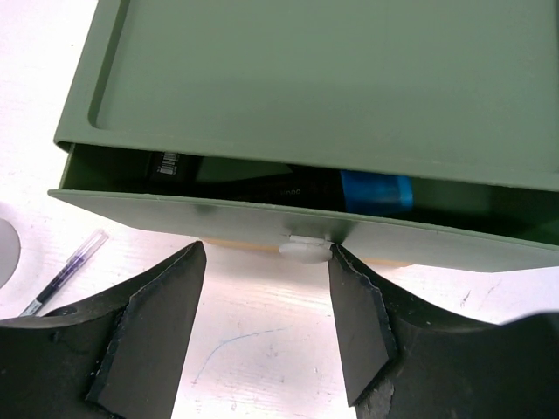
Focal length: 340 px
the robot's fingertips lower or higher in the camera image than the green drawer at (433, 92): lower
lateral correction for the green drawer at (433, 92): 5.9 centimetres to the right
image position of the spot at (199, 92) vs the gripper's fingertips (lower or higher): higher
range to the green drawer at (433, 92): 11.6 centimetres
